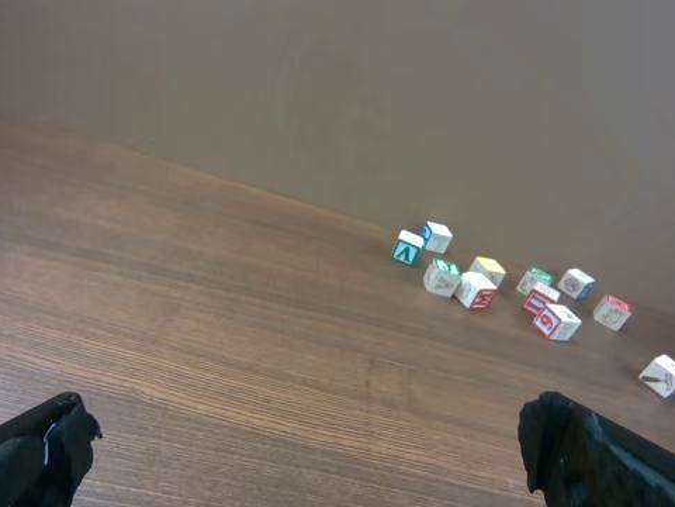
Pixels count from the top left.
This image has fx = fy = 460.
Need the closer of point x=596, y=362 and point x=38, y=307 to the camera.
point x=38, y=307

